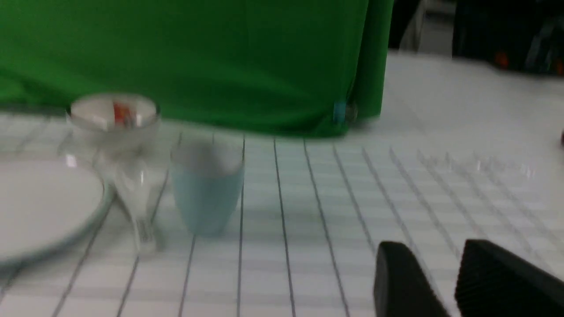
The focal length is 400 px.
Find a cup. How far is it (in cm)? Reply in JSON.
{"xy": [207, 193], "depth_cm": 37.9}
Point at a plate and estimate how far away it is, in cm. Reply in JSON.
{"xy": [44, 207], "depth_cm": 41.3}
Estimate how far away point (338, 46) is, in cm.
61.9
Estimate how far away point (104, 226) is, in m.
0.410
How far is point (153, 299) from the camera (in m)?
0.339
